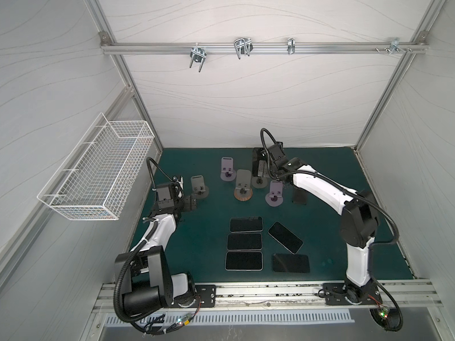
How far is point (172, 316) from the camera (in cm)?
71.6
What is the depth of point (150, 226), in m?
0.562
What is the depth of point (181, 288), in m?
0.615
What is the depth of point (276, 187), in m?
0.962
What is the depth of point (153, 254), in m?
0.435
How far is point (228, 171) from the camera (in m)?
1.069
